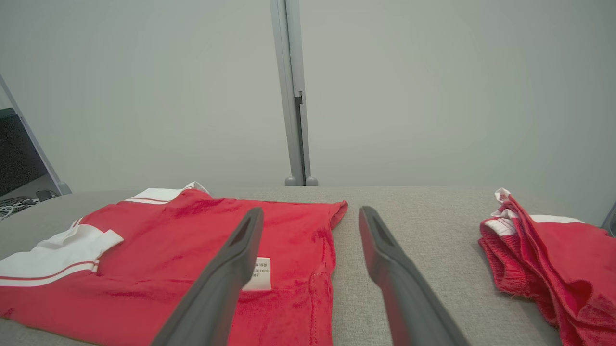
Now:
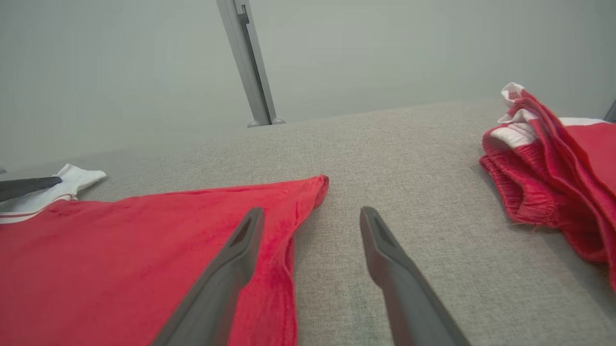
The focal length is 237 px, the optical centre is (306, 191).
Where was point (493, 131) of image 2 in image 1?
[486, 221]
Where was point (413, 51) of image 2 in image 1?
[433, 137]
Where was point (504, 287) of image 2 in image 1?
[486, 335]
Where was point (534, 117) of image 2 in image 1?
[515, 216]
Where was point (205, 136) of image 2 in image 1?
[262, 191]
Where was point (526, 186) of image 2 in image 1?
[507, 265]
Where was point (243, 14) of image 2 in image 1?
[299, 97]
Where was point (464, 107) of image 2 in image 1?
[472, 194]
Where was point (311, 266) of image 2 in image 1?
[349, 302]
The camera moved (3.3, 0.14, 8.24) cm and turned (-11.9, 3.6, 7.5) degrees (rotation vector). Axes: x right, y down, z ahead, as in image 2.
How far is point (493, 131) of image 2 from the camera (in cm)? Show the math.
Same point in image 1: (486, 221)
Lens distortion: small
Without the rotation = (486, 221) rotated by (11.9, -3.6, -7.5) degrees = (464, 150)
Disparity in x = 464 − 493 = -29 px
Pixels from centre = 464 − 306 = 158 px
Depth = (focal length × move right − pixels from centre × move ahead) ÷ disparity = (237 × 3.3 − 158 × 8.24) ÷ (-29) = (782.1 − 1301.92) ÷ (-29) = -519.82 ÷ (-29) = 17.9 cm
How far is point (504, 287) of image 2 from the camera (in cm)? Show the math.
Same point in image 1: (486, 335)
Lens distortion: too large to triangulate
Estimated depth ≈ 13.2 cm
